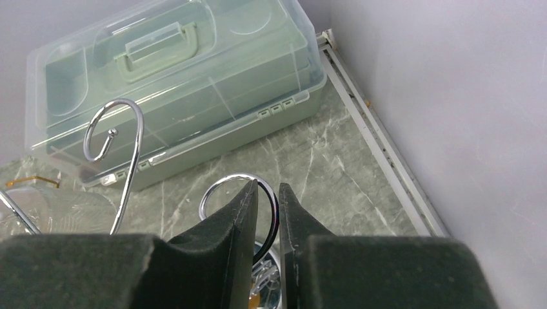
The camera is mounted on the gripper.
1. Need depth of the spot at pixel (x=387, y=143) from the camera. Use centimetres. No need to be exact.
51 centimetres
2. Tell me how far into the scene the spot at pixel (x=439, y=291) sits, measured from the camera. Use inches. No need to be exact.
1 inch
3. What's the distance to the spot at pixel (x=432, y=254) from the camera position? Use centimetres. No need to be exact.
3 centimetres
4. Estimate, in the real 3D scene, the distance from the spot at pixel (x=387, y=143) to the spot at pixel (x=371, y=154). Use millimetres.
43 millimetres
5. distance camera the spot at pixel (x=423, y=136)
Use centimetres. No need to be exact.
42 centimetres
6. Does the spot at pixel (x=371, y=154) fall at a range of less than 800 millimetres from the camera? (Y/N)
Y
